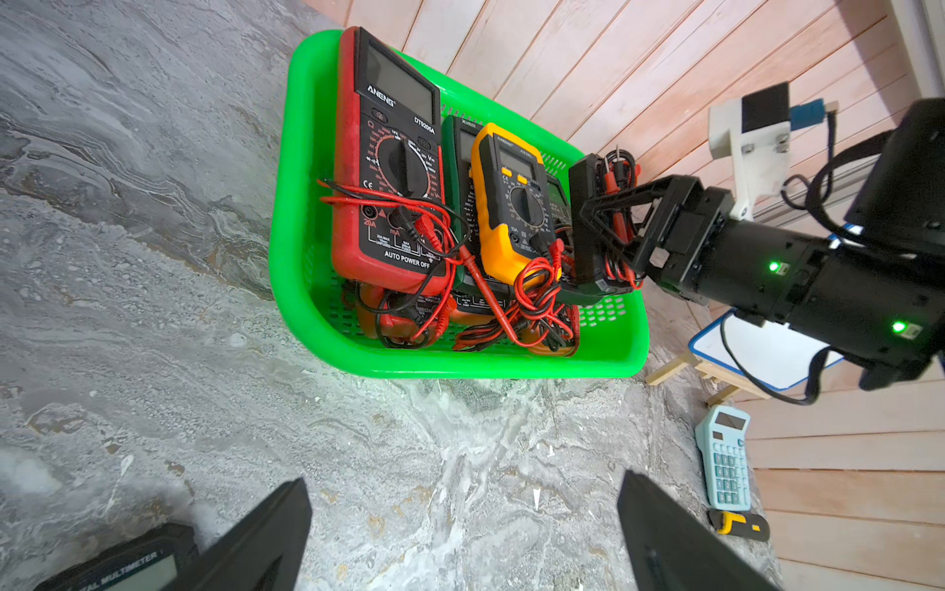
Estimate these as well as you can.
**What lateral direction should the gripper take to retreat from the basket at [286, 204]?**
Right.

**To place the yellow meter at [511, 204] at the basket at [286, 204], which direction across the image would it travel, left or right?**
Left.

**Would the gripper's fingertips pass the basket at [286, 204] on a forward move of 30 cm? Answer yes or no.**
Yes.

